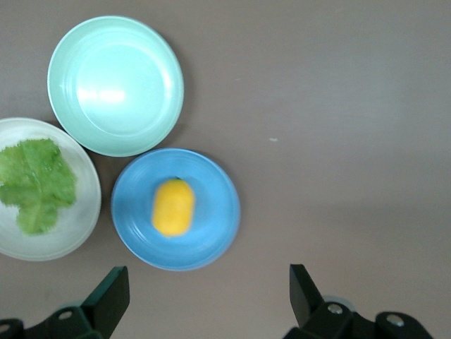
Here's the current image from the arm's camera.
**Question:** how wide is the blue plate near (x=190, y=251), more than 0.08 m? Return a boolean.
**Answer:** True

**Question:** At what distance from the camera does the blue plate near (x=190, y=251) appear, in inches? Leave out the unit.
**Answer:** 17.6

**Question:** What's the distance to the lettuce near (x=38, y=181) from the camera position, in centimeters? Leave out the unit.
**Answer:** 39.3

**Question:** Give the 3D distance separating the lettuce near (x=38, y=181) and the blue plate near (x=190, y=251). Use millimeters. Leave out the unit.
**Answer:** 250

